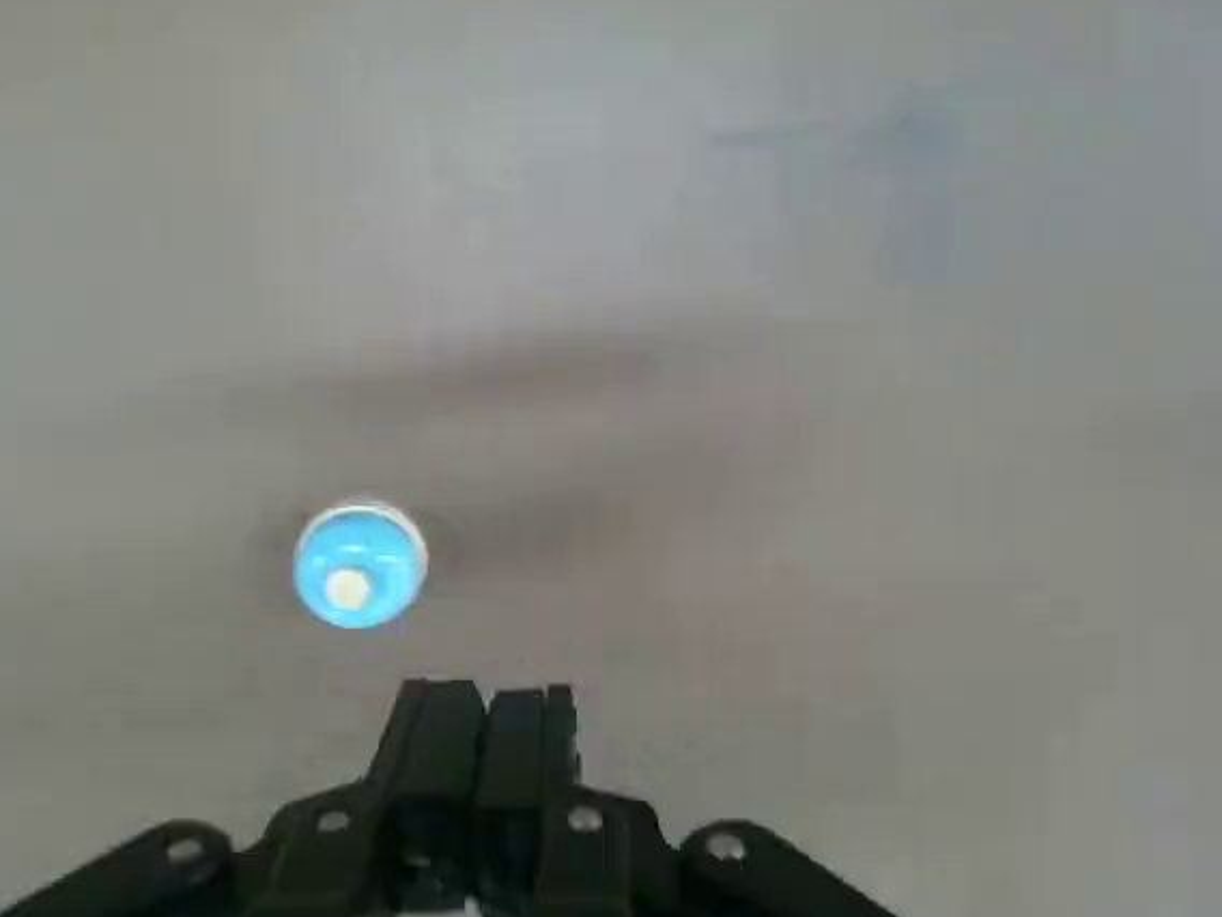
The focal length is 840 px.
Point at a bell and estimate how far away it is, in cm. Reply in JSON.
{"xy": [360, 569], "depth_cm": 39.3}
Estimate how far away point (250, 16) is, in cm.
36.1
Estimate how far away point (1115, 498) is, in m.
0.430
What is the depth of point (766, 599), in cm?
43.9
